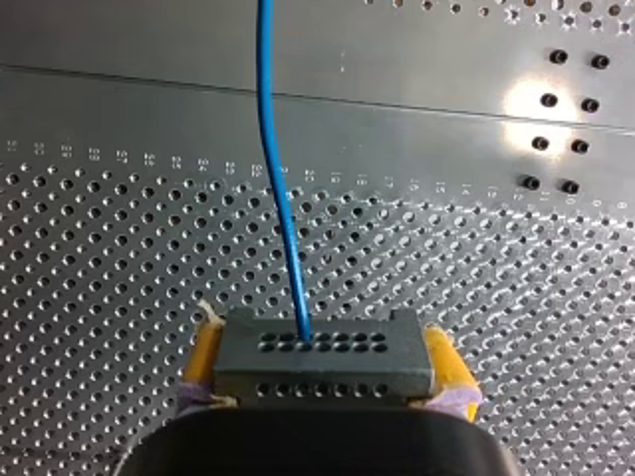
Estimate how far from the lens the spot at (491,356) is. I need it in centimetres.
49.3 cm.
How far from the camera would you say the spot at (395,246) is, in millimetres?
466 mm.
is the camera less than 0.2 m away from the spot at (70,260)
No.
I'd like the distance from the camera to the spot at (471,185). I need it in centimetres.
45.3 cm.
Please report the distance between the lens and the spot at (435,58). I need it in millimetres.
427 mm.
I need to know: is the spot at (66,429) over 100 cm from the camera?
No.
